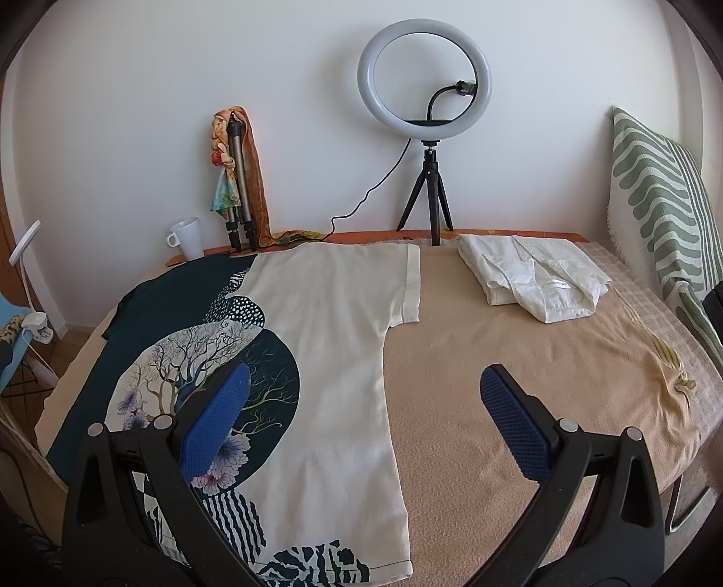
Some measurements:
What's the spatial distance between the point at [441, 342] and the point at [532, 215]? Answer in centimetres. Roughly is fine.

around 54cm

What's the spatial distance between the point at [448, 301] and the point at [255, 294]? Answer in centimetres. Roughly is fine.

around 31cm

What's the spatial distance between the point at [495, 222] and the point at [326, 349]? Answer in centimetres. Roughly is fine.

around 55cm

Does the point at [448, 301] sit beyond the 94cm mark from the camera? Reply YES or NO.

NO

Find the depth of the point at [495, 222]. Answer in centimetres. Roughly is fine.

around 64cm

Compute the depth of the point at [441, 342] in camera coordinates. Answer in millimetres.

around 322mm

